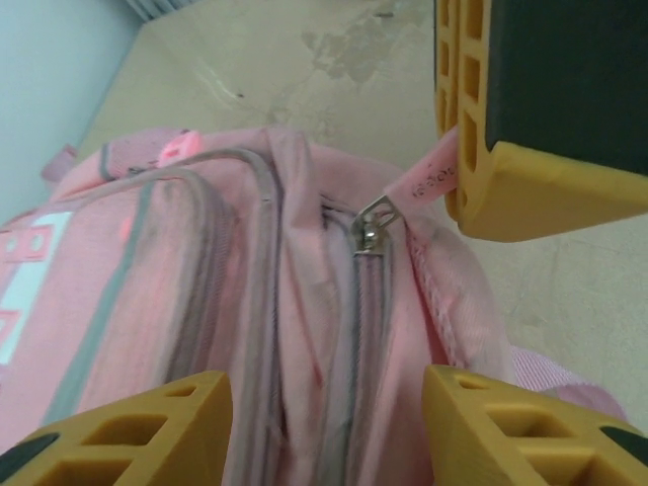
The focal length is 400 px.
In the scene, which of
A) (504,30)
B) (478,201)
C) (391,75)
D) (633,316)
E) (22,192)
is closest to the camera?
(504,30)

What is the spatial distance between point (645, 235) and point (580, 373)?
0.076m

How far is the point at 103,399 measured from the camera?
0.470ft

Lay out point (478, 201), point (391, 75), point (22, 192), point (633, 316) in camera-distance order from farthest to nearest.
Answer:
point (22, 192)
point (391, 75)
point (633, 316)
point (478, 201)

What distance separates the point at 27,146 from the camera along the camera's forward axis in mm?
502

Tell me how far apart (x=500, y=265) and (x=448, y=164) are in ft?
0.473

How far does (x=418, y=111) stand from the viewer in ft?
0.945

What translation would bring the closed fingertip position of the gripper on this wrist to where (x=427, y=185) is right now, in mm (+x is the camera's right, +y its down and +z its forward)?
(24, -48, 2)

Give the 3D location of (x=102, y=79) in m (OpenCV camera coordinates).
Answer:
(-0.335, -0.251, 0.605)

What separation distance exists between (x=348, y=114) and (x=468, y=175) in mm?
255

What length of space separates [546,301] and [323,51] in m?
0.294

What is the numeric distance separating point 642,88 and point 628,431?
0.052m

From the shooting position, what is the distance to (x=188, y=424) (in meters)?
0.068

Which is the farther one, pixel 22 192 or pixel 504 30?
pixel 22 192

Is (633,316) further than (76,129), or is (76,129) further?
(76,129)

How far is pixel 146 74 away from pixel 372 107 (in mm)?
355

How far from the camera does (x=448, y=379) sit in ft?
0.269

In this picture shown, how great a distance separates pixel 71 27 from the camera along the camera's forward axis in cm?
56.2

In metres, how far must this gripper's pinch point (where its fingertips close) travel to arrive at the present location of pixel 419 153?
0.213

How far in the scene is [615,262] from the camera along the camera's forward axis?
0.627ft

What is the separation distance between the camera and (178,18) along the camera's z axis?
0.551 metres

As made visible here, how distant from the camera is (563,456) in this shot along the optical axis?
59mm

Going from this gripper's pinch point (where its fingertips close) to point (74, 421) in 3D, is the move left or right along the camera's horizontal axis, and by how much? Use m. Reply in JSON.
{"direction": "left", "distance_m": 0.045}

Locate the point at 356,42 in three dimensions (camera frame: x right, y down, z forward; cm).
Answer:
(3.3, -18.1, 35.6)

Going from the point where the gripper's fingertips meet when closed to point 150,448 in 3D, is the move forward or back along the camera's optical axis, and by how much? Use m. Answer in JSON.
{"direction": "back", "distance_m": 0.032}

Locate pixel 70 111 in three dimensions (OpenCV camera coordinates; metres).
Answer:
(-0.354, -0.186, 0.556)
